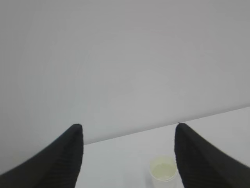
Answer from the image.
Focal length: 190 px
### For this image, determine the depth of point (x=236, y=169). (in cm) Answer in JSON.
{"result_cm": 7.2}

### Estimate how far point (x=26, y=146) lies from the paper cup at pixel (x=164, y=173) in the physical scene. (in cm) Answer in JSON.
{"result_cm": 47.2}

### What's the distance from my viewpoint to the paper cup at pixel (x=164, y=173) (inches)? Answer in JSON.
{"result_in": 20.8}

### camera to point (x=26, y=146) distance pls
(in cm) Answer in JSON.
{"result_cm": 67.5}

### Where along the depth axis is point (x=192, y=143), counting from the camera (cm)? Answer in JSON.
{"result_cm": 9.3}

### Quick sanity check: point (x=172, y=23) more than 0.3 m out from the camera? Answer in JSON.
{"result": true}

